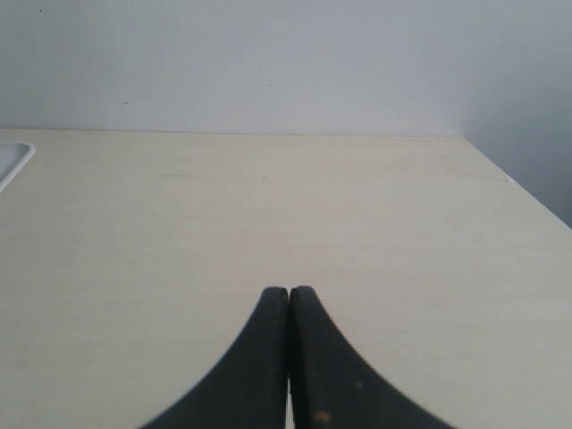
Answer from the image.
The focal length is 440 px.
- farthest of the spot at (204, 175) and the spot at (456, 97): the spot at (456, 97)
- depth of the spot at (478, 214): 541 millimetres
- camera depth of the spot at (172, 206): 502 millimetres
